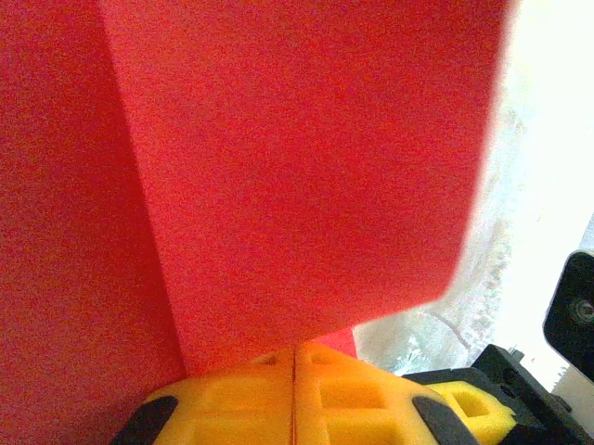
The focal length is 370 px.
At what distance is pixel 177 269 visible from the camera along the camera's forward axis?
0.07m

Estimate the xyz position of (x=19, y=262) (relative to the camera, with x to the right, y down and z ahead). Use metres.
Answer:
(-0.037, 0.005, 0.050)

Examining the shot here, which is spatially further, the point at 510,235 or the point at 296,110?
the point at 510,235

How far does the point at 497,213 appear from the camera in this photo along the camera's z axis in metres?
0.17

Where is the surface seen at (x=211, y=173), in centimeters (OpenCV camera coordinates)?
(-1.4, -0.9, 6.3)

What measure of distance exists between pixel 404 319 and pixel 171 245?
105 millimetres

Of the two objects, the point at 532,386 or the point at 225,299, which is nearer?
the point at 225,299

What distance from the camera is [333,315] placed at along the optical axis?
9.4 centimetres

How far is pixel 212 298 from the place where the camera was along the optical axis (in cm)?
7.0

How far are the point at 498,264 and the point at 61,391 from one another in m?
0.22

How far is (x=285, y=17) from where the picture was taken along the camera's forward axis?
0.06 meters

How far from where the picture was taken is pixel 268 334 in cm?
8.0

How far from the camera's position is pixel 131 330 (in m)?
0.07

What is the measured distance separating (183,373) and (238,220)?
0.03 meters

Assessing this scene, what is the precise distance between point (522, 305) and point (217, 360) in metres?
0.33

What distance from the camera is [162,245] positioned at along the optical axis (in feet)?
0.20

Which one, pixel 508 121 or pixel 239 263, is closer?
pixel 239 263

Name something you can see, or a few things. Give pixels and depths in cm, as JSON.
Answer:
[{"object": "sheet", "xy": [297, 167], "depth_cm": 7.4}]
